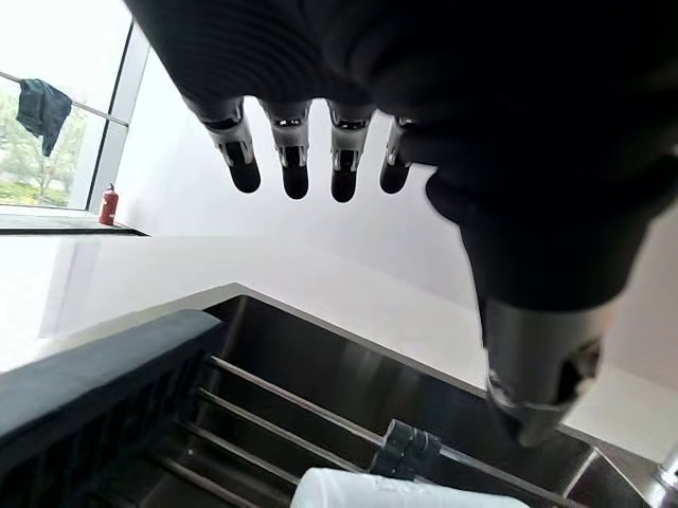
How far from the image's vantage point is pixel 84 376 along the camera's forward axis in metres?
0.152

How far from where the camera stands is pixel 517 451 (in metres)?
0.313

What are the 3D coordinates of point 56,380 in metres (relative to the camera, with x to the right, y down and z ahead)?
(-0.125, 0.047, 0.143)

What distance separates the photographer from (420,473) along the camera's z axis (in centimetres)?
21.9

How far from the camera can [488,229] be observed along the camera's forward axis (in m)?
0.055

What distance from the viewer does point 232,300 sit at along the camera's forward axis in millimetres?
332

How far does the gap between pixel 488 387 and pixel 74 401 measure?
0.161 m

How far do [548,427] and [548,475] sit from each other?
0.287 meters

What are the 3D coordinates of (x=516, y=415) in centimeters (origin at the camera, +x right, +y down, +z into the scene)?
(4.7, 4.0, 9.2)

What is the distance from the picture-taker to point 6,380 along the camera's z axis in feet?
0.435

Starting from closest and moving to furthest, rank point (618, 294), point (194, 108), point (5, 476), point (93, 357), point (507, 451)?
1. point (618, 294)
2. point (194, 108)
3. point (5, 476)
4. point (93, 357)
5. point (507, 451)

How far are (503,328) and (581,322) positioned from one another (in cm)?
1.3

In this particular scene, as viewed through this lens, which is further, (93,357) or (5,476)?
(93,357)

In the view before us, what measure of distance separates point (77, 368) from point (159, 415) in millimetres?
69

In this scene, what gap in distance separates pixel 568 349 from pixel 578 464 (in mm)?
334

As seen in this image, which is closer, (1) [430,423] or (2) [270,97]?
(2) [270,97]

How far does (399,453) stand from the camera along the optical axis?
0.223 m

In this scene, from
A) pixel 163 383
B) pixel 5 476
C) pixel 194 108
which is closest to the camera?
pixel 194 108

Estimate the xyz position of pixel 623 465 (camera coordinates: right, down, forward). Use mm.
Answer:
(240, 167, 285)

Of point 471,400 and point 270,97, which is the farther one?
point 471,400

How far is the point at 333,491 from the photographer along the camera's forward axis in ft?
0.489

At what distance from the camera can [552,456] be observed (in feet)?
1.016

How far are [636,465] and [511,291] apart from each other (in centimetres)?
34.8
